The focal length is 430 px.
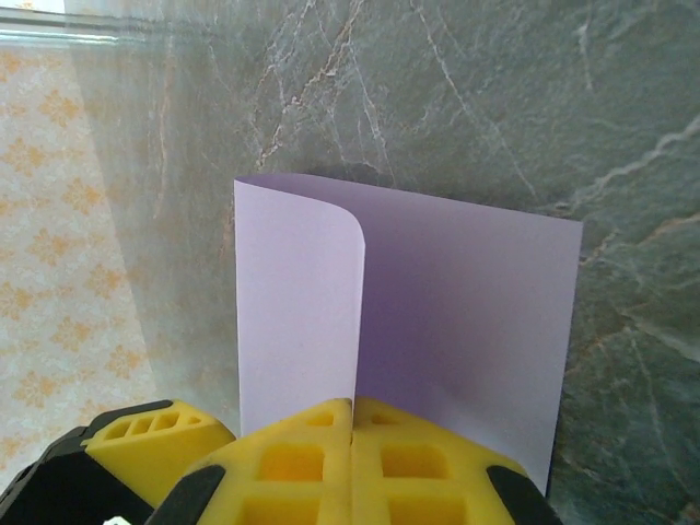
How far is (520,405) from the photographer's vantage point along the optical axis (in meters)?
0.08

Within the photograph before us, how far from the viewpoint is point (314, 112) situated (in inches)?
4.74

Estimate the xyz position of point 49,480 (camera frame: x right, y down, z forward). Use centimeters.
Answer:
(-13.3, 9.7, 18.5)

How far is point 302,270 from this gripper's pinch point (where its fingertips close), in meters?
0.04

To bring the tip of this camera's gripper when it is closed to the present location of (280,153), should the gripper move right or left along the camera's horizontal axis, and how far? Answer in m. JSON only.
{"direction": "left", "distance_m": 0.025}

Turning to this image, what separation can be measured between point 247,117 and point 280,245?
67mm

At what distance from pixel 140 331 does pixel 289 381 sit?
698mm

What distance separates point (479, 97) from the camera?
75mm

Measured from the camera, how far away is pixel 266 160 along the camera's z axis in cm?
15.4

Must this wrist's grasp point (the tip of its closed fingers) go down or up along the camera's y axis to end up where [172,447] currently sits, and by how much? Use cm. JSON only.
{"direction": "down", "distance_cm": 4.9}

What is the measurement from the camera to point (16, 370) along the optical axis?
637 millimetres

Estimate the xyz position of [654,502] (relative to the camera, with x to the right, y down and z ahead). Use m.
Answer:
(0.047, 0.038, 0.066)

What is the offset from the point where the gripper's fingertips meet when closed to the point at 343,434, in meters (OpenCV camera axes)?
(-0.002, -0.005, -0.020)

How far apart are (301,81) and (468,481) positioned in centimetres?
10.8

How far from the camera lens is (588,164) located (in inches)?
2.46

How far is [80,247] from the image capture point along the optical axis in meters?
0.68

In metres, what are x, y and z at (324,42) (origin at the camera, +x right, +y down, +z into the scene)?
(-0.008, -0.056, 0.109)

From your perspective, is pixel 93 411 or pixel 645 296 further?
pixel 93 411

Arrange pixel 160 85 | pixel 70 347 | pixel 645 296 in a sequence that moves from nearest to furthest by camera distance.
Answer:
pixel 645 296 < pixel 160 85 < pixel 70 347

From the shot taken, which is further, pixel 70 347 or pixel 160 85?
pixel 70 347

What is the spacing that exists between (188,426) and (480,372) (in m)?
0.15

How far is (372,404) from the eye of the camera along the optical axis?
0.281ft

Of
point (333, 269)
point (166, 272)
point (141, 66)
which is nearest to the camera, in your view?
point (333, 269)

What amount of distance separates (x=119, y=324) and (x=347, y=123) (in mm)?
731

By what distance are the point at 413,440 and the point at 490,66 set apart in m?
0.07

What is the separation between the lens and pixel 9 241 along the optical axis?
63.2 cm

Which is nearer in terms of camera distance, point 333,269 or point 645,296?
point 645,296
